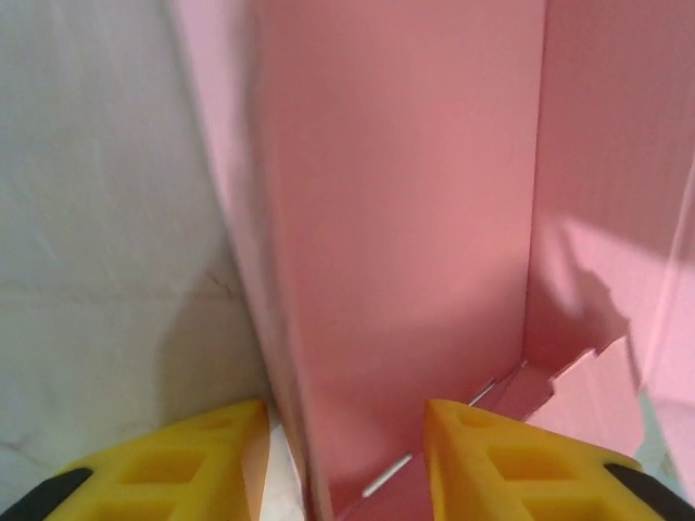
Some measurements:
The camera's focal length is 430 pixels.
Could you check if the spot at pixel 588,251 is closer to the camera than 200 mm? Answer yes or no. Yes
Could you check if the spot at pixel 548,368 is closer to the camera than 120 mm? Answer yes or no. No
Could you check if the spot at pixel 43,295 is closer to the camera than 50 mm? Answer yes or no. No
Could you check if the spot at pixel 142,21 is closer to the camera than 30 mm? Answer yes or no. No
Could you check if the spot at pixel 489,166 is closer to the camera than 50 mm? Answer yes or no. No
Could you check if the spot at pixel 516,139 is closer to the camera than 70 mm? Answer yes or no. No
